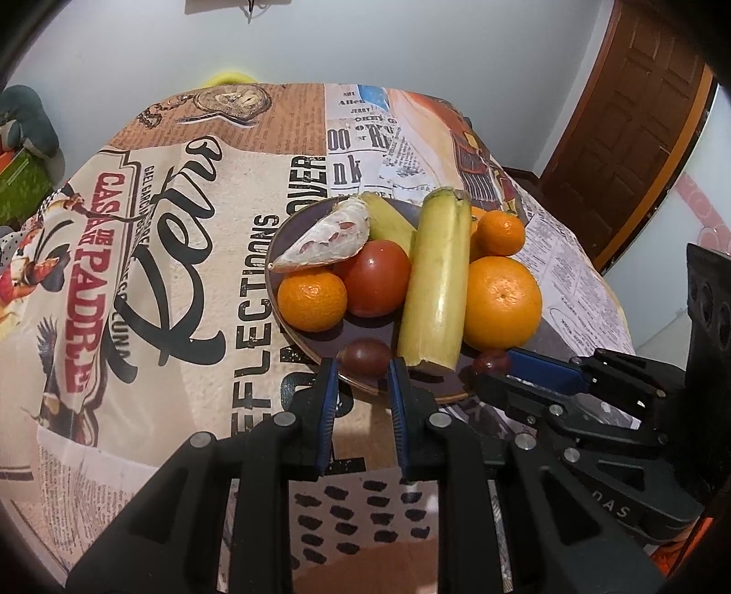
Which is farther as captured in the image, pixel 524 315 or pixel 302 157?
pixel 302 157

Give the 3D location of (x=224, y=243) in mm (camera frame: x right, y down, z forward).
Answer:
(-115, -41, 204)

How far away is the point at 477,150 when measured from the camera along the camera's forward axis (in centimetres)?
42.2

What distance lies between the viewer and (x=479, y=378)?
13.3cm

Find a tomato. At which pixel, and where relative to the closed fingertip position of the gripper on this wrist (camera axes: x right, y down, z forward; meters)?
(377,278), offset (0.006, -0.044, 0.024)

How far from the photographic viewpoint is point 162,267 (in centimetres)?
17.2

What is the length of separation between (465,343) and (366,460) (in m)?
0.101

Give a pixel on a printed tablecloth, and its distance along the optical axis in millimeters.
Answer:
[183, 273], 177 millimeters

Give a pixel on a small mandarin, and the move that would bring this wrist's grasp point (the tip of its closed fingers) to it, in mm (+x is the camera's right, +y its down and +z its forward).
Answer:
(312, 299), offset (-26, -33, 5)

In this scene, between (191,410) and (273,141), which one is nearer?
(191,410)

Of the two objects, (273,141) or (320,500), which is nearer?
(320,500)

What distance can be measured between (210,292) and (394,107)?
41.6 centimetres

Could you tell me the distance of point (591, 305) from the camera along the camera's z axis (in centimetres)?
24.9

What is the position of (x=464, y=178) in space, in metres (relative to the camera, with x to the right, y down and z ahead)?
(0.131, -0.154, 0.335)

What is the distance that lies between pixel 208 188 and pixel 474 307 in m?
0.256

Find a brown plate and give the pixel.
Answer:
(320, 354)

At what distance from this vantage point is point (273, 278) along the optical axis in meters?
0.162

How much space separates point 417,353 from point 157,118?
0.442 meters

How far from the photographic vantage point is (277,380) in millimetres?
144

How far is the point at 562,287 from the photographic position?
0.826ft

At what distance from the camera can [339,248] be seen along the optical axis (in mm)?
135
